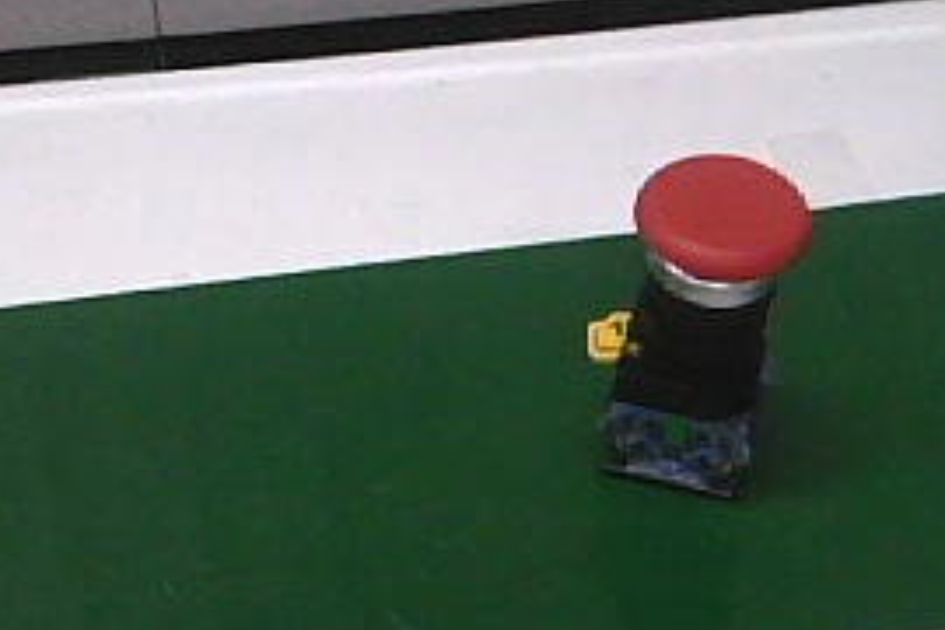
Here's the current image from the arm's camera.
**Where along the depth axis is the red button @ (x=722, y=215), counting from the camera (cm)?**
36 centimetres.

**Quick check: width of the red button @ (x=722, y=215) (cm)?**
4 centimetres.

